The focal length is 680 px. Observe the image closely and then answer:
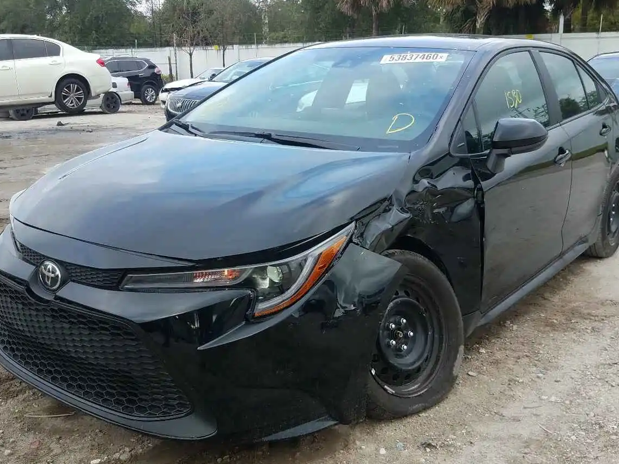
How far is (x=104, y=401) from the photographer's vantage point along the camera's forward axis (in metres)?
2.41

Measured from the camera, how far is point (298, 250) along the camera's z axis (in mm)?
2283

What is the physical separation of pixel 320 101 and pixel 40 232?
5.14 feet

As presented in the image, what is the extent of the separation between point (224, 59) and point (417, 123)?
125ft

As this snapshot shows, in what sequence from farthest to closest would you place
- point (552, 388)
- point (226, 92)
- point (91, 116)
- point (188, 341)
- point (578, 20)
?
point (578, 20) → point (91, 116) → point (226, 92) → point (552, 388) → point (188, 341)

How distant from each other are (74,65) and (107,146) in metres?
12.0

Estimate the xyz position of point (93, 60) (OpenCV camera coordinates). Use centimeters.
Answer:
(-471, -374, 1496)

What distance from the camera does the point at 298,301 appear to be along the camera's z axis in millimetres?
2255

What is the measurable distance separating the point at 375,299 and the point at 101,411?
1.05 metres

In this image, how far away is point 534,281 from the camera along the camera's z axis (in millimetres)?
3787

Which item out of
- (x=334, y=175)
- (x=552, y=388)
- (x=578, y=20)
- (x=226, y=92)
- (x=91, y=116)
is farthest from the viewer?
(x=578, y=20)

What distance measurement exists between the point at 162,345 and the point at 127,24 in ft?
168

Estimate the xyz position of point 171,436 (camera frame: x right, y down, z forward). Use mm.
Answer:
(-461, 685, 2258)

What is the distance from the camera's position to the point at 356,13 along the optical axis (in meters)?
32.9

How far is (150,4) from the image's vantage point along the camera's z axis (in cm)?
4815

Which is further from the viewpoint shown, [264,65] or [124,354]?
[264,65]

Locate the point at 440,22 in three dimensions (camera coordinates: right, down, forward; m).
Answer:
(6.41, -10.23, 33.45)

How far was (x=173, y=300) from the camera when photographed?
2196 mm

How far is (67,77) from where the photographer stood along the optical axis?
1444 cm

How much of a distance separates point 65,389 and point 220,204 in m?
0.90

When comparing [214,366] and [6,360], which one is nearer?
[214,366]

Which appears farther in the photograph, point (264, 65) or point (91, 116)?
point (91, 116)

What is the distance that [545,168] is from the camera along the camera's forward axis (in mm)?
3670
